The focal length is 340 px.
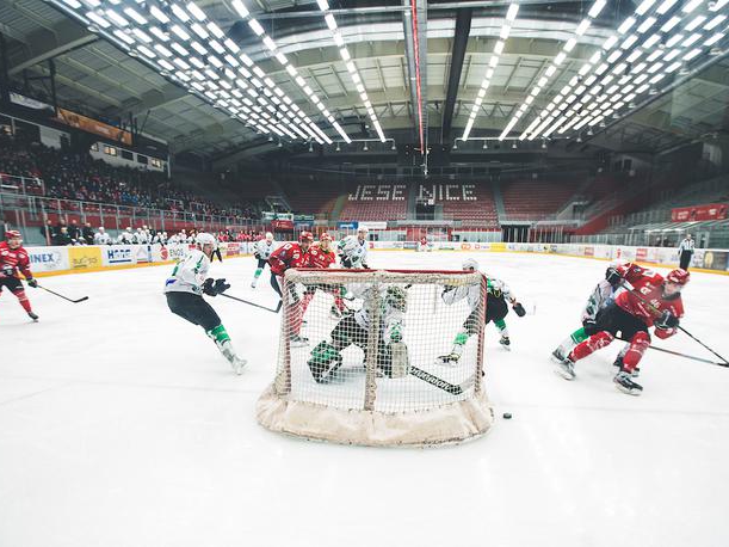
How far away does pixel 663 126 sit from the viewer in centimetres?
2228

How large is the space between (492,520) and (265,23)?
16918 mm

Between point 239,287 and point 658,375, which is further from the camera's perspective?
point 239,287

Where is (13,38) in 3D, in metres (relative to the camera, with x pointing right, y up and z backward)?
(-14.35, 9.61, -14.45)

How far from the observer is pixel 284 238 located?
31008 millimetres

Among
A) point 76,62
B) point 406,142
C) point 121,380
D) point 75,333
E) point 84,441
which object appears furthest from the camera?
point 406,142

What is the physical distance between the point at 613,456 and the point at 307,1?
640 inches

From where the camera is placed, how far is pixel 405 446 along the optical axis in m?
2.14

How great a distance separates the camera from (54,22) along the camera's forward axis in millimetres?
13826

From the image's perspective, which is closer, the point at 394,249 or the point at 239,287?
the point at 239,287

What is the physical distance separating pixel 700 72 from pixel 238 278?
21232 mm

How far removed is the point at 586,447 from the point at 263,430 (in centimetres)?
215

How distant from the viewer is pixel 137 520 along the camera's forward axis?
5.44 ft

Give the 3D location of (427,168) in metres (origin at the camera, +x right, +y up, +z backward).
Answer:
(6.58, 10.74, -34.76)

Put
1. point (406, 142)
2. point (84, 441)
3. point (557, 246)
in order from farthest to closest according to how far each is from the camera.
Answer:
point (406, 142)
point (557, 246)
point (84, 441)

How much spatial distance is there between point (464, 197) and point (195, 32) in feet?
93.6

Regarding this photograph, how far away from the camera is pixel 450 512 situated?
167cm

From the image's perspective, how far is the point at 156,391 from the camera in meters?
3.01

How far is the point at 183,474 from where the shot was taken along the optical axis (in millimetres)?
1949

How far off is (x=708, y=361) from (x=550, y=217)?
3075 centimetres

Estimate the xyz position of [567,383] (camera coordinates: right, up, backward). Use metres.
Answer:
(1.91, -1.04, -3.13)

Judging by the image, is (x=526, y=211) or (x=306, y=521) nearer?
(x=306, y=521)

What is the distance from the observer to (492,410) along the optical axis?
2491mm
